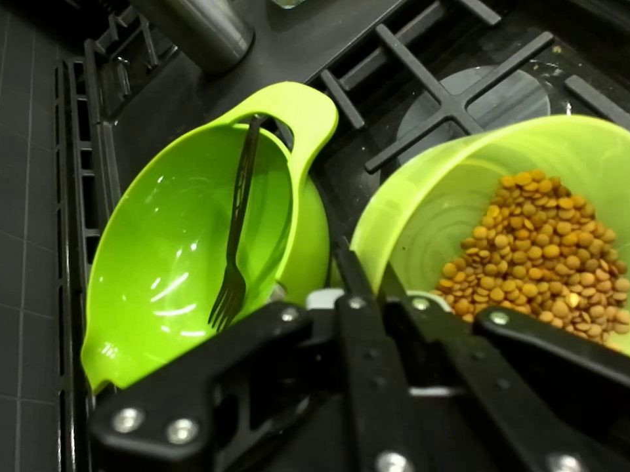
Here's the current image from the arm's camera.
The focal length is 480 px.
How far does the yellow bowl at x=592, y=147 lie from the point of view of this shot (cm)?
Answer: Depth: 18.1 centimetres.
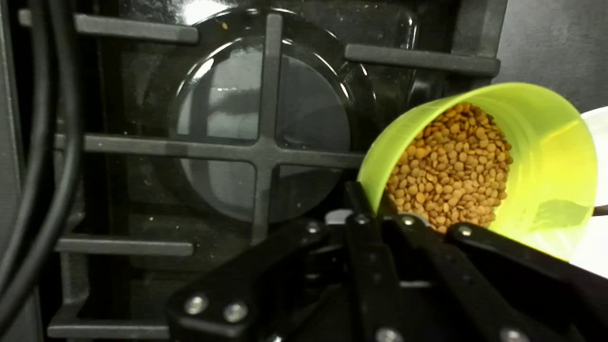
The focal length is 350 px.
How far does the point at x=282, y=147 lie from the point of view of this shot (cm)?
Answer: Depth: 19.6 centimetres.
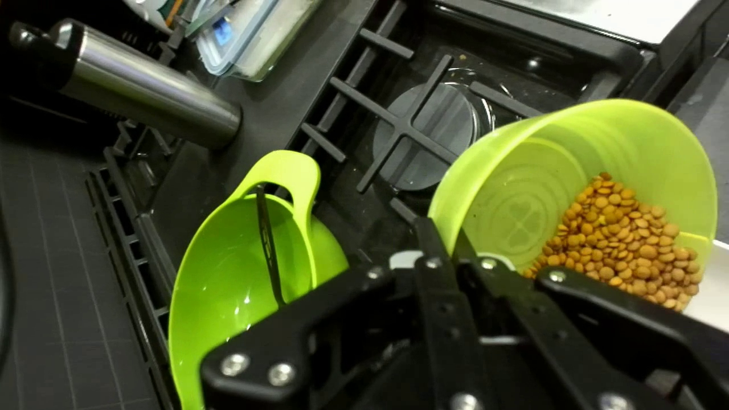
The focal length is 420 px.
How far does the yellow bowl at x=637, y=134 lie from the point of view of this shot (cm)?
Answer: Depth: 17.6 centimetres.
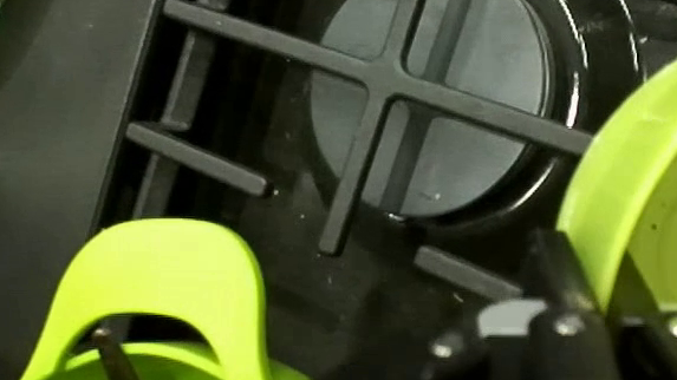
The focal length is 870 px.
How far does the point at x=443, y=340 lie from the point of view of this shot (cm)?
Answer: Depth: 11.9 centimetres.
